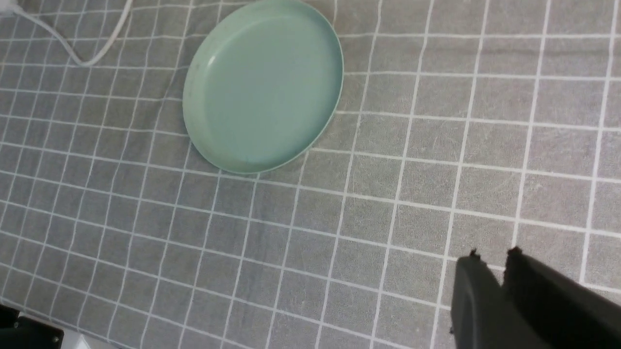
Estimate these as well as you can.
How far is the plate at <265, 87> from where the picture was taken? About 47.1 centimetres from the camera.
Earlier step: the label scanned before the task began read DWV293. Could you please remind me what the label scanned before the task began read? The label read DWV293.
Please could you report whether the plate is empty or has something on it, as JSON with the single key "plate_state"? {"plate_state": "empty"}
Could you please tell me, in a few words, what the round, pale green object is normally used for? Serving or holding food
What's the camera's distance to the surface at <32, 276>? Estimated at 56.6 centimetres.
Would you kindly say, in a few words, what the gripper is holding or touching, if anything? Nothing that can be seen
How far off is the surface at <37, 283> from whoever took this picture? Its depth is about 56.0 centimetres.
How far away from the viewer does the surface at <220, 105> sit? It's roughly 49.1 centimetres from the lens.
